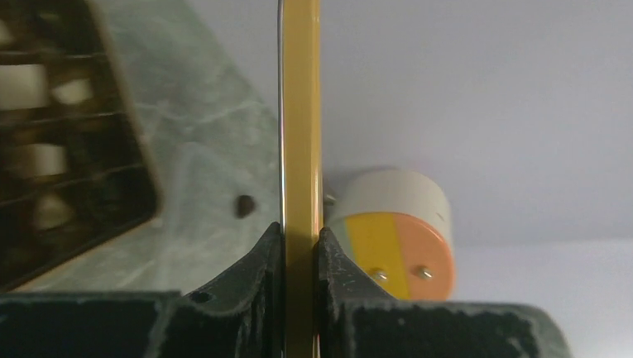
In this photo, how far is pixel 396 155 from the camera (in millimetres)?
693

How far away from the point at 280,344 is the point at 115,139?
0.776ft

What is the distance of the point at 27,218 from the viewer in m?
0.216

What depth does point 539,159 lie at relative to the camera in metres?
0.658

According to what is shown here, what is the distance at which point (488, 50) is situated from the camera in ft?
1.563

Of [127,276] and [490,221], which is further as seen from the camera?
[490,221]

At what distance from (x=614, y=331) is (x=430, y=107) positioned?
0.721 metres

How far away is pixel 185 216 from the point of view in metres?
0.397

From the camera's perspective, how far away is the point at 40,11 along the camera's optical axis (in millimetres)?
237

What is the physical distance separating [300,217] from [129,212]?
0.213 metres

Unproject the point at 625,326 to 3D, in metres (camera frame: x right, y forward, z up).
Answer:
(0.709, 0.794, -0.339)

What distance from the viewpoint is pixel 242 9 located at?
459 mm

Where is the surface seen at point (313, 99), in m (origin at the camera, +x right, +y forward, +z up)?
(-0.001, 0.116, 0.026)

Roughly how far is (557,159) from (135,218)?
27.51 inches

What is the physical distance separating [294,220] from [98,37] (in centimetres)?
24.6

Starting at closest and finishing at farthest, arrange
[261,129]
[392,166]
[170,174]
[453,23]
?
[170,174]
[453,23]
[261,129]
[392,166]

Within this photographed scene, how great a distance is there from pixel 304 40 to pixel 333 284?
7.6cm

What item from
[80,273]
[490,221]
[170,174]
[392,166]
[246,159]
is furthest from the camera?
[490,221]

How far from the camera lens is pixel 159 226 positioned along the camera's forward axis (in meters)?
0.362

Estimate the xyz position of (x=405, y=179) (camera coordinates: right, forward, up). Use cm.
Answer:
(17.1, 68.3, -0.2)

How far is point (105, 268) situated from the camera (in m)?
0.304

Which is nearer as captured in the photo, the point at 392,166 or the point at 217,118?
the point at 217,118

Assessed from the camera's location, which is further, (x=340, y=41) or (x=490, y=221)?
(x=490, y=221)
